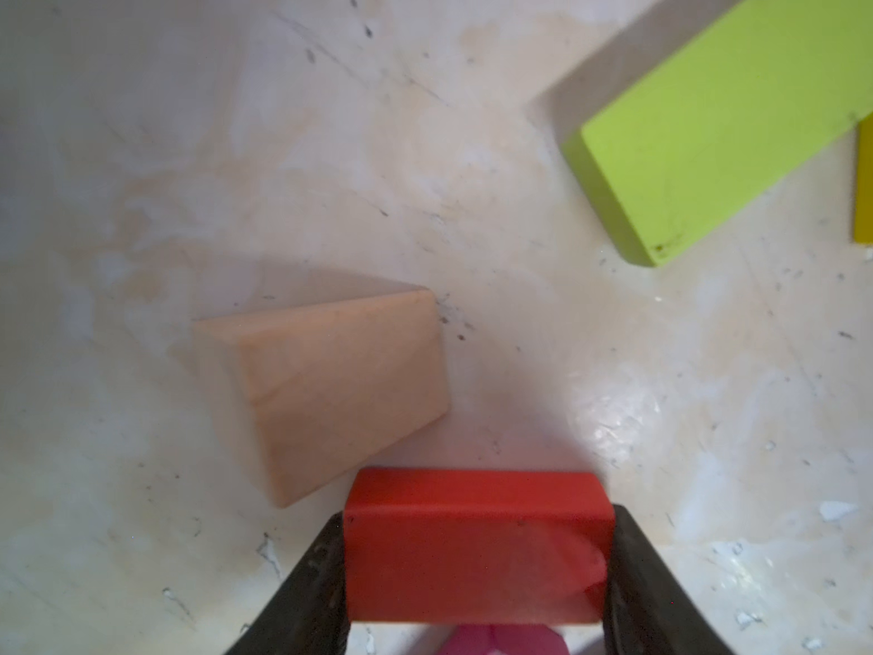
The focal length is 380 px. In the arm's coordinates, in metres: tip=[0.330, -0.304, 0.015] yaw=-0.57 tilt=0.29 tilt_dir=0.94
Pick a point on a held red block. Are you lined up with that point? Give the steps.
Held red block: at (474, 551)
Going straight down, the gripper lands at: (469, 534)
Gap right in the image: about 0.001 m
Gap up in the image: about 0.006 m (as if seen from straight overhead; perspective puts the point's pixel below the landing spot)
Image right, in the arm's axes = (cos(yaw), sin(yaw)) = (cos(-0.57), sin(-0.57)) = (0.842, -0.540)
Image up, in the arm's axes = (-sin(yaw), cos(yaw)) = (0.540, 0.842)
Move = gap right * image right + gap up * image up = 0.001 * (0.842, -0.540) + 0.006 * (0.540, 0.842) = (0.004, 0.005) m
Target = tip + move = (0.330, -0.304) + (0.004, 0.005) = (0.334, -0.299) m
Distance to move = sqrt(0.004^2 + 0.005^2) = 0.006 m
Lined up (within 0.02 m)? 0.006 < 0.02, so yes
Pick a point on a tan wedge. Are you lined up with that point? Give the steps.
Tan wedge: at (328, 389)
Going straight down, the gripper lands at: (469, 534)
Gap right in the image: about -0.026 m
Gap up in the image: about 0.043 m
Image right, in the arm's axes = (cos(yaw), sin(yaw)) = (cos(-0.57), sin(-0.57)) = (0.842, -0.540)
Image up, in the arm's axes = (-sin(yaw), cos(yaw)) = (0.540, 0.842)
Move = gap right * image right + gap up * image up = -0.026 * (0.842, -0.540) + 0.043 * (0.540, 0.842) = (0.001, 0.050) m
Target = tip + move = (0.330, -0.304) + (0.001, 0.050) = (0.331, -0.254) m
Distance to move = sqrt(0.001^2 + 0.050^2) = 0.050 m
Lined up (within 0.02 m)? 0.050 >= 0.02, so no
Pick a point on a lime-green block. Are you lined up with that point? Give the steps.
Lime-green block: at (753, 121)
Going straight down, the gripper lands at: (469, 534)
Gap right in the image: about 0.052 m
Gap up in the image: about 0.088 m
Image right, in the arm's axes = (cos(yaw), sin(yaw)) = (cos(-0.57), sin(-0.57)) = (0.842, -0.540)
Image up, in the arm's axes = (-sin(yaw), cos(yaw)) = (0.540, 0.842)
Move = gap right * image right + gap up * image up = 0.052 * (0.842, -0.540) + 0.088 * (0.540, 0.842) = (0.091, 0.046) m
Target = tip + move = (0.330, -0.304) + (0.091, 0.046) = (0.421, -0.258) m
Distance to move = sqrt(0.091^2 + 0.046^2) = 0.102 m
Lined up (within 0.02 m)? 0.102 >= 0.02, so no
